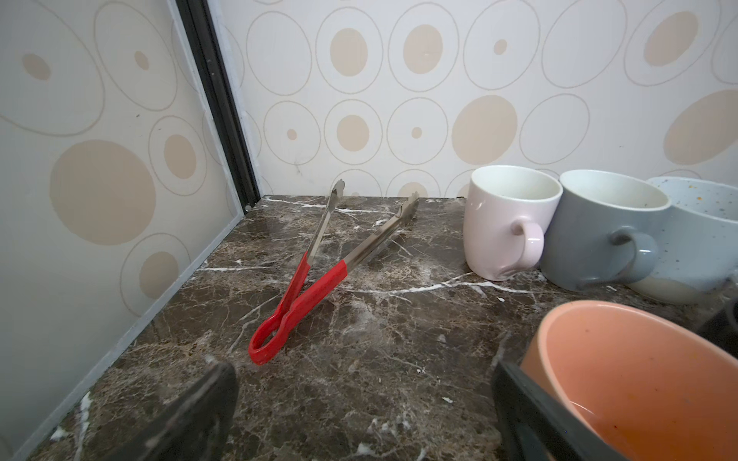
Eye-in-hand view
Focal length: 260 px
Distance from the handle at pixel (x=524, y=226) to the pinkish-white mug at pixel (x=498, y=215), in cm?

2.7

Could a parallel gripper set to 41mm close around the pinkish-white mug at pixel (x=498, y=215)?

no

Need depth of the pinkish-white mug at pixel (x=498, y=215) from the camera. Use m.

0.238

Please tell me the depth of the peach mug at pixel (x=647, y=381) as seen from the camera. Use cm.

14.5

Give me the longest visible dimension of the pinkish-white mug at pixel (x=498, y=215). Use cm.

11.7

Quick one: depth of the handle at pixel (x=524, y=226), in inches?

8.5

